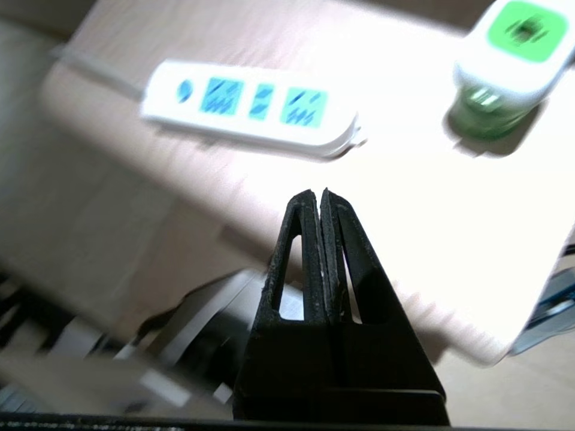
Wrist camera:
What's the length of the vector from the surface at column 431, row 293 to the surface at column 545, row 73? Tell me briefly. Estimated: 13.8 centimetres.
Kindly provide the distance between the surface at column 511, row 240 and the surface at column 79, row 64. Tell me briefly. 43.5 centimetres
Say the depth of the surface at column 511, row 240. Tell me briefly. The depth is 24.7 centimetres.
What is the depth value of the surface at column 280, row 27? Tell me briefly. Its depth is about 35.2 centimetres.
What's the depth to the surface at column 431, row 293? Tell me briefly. Somewhere near 25.0 centimetres.
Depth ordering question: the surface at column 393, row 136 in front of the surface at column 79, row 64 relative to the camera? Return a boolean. True
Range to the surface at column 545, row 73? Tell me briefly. Roughly 18.6 centimetres from the viewpoint.
